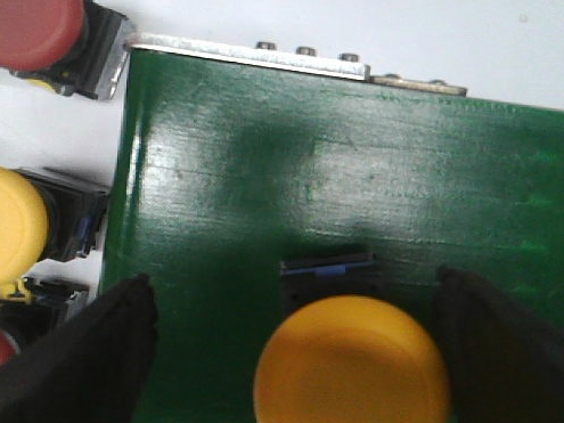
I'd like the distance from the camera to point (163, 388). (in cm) Around 19 centimetres.
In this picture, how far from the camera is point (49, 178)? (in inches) Around 9 inches.
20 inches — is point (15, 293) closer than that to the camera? Yes.
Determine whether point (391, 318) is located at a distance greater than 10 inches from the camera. No.
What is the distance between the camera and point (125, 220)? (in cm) Around 18 centimetres.
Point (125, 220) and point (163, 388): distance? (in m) Around 0.06 metres.
